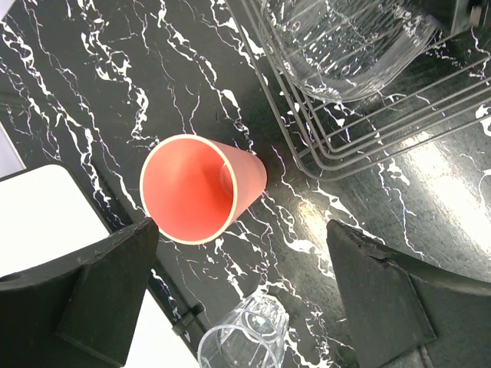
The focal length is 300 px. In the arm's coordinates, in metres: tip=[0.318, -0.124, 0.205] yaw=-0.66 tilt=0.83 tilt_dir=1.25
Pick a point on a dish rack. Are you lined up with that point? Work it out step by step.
Dish rack: pixel (368, 130)
Spot straight below the gripper: (304, 189)
Gap right in the picture ≈ 0.064 m
Gap up in the picture ≈ 0.063 m
Picture right, in the arm's axes = (cos(yaw), sin(yaw)) = (cos(-0.66), sin(-0.66)) = (0.790, -0.613)
Picture up, in the arm's axes = (-sin(yaw), cos(yaw)) = (0.613, 0.790)
Move = gap right × picture right + gap up × picture up = 0.064 × (0.790, -0.613) + 0.063 × (0.613, 0.790) = (0.089, 0.011) m
New position = tip + move = (0.318, -0.124) + (0.089, 0.011) = (0.407, -0.113) m
Distance to move = √(0.089² + 0.011²) = 0.090 m
Lined up (within 0.02 m)? 0.090 ≥ 0.02, so no
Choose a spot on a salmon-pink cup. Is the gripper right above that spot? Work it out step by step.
Salmon-pink cup: pixel (199, 187)
Spot straight below the gripper: (304, 189)
Gap right in the picture ≈ -0.106 m
Gap up in the picture ≈ 0.001 m
Picture right, in the arm's axes = (cos(yaw), sin(yaw)) = (cos(-0.66), sin(-0.66)) = (0.790, -0.613)
Picture up, in the arm's axes = (-sin(yaw), cos(yaw)) = (0.613, 0.790)
Move = gap right × picture right + gap up × picture up = -0.106 × (0.790, -0.613) + 0.001 × (0.613, 0.790) = (-0.083, 0.066) m
New position = tip + move = (0.318, -0.124) + (-0.083, 0.066) = (0.235, -0.058) m
Distance to move = √((-0.083)² + 0.066²) = 0.106 m
Lined up (within 0.02 m)? 0.106 ≥ 0.02, so no
